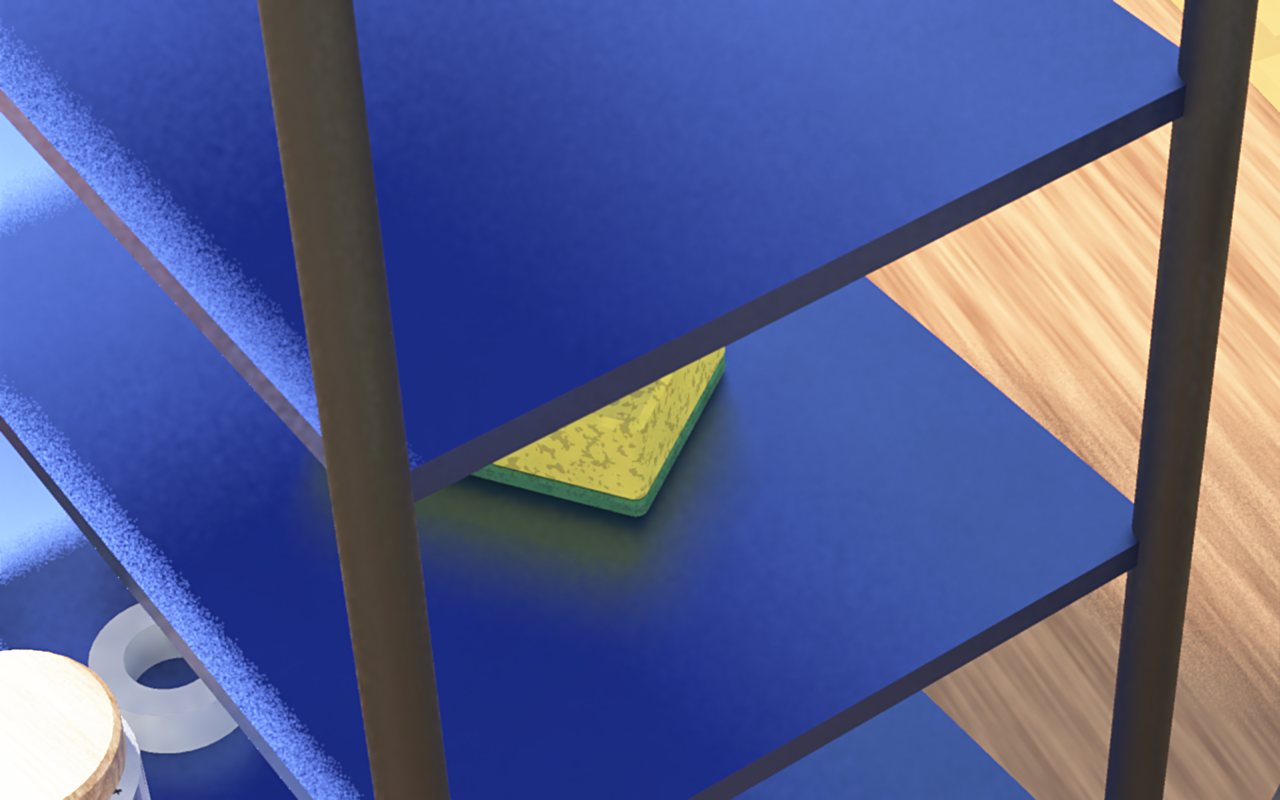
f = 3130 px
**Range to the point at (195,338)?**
38.2 inches

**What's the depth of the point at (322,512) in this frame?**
35.9 inches

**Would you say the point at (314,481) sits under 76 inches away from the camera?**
Yes

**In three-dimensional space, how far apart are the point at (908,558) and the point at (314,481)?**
6.9 inches

